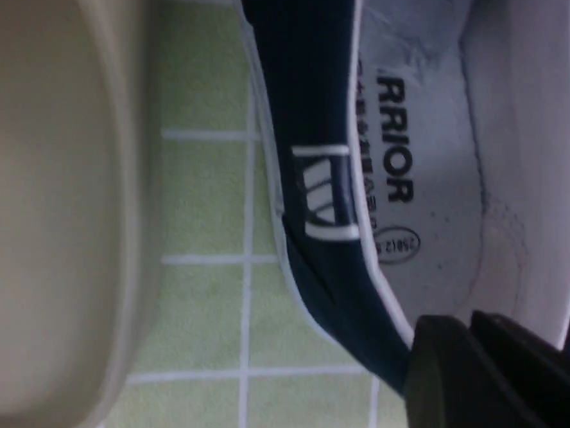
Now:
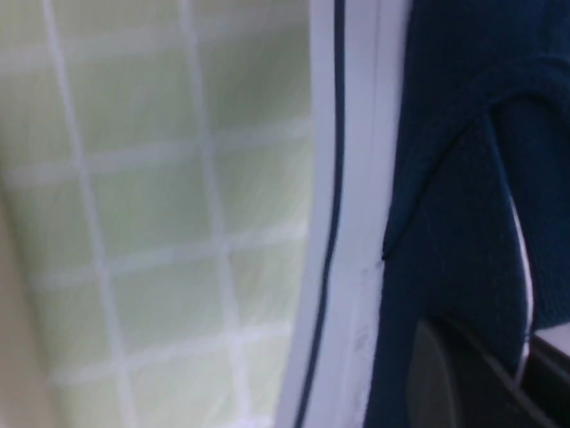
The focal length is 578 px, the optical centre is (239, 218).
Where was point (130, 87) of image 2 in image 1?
out of view
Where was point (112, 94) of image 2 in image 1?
out of view
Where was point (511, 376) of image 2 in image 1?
on the gripper
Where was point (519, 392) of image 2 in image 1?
on the gripper
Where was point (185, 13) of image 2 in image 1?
out of view
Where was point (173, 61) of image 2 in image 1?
out of view
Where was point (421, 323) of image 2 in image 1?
on the gripper
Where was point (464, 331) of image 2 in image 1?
on the gripper
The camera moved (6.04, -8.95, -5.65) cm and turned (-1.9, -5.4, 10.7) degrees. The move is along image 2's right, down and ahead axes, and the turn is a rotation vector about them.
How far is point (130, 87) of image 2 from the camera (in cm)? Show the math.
Match in image 1: out of view, so can't triangulate
Estimated depth ≈ 21.9 cm
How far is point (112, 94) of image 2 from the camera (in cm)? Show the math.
Match in image 1: out of view, so can't triangulate
Estimated depth ≈ 21.9 cm
